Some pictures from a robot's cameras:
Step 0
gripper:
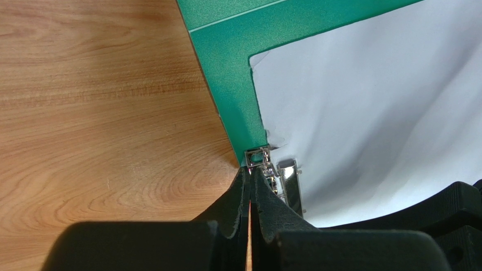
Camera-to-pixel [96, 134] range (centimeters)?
11.6 cm
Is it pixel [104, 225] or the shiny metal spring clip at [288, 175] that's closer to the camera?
pixel [104, 225]
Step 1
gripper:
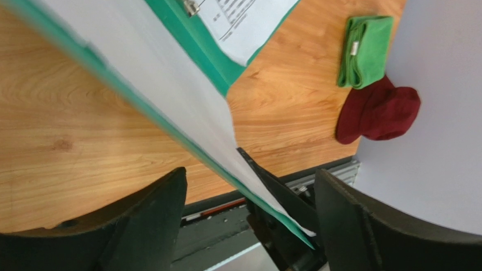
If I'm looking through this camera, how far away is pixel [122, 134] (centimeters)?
30.6 cm
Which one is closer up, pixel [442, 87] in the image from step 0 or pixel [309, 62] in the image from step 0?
pixel [309, 62] in the image from step 0
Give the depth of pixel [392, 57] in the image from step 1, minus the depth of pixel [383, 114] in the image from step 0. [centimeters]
60.8 cm
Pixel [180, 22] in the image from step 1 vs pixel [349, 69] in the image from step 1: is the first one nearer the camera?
yes
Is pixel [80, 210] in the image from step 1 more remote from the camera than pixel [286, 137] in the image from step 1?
no
